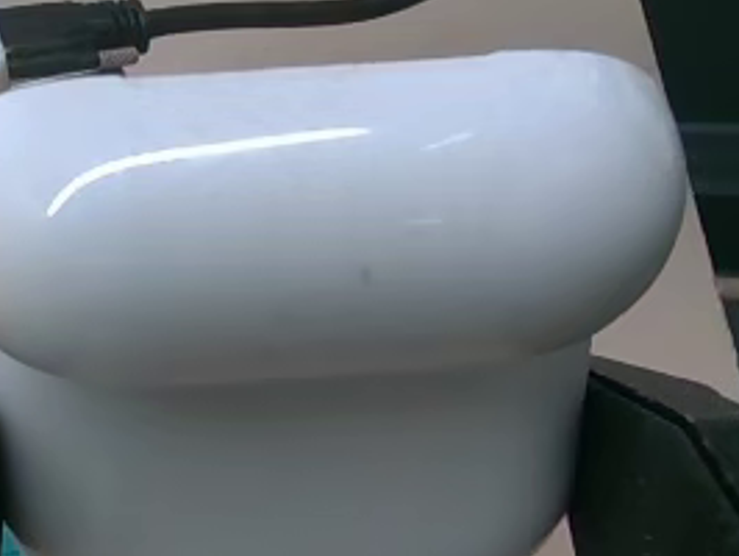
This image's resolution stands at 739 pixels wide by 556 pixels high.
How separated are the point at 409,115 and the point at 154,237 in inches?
0.73

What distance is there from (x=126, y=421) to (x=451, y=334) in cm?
2.6

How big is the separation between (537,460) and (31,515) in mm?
42

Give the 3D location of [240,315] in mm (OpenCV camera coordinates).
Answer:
(-9, 3, 72)

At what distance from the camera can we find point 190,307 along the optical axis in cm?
7.1

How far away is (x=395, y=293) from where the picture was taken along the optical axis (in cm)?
7.4

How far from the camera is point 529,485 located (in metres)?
0.091

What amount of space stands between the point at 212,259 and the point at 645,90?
33mm

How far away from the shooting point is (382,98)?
0.245 ft

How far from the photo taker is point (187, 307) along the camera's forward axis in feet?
0.233

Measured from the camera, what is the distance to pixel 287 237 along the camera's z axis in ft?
0.233

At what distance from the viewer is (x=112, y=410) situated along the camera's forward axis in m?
0.082

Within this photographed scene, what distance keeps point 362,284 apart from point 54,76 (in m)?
0.174

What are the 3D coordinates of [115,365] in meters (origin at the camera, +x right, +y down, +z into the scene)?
(-0.017, 0.006, 0.073)

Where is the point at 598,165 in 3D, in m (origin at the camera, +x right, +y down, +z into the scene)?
(0.014, -0.007, 0.075)

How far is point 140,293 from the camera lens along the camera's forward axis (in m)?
0.070

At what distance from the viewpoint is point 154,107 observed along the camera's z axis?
73 millimetres
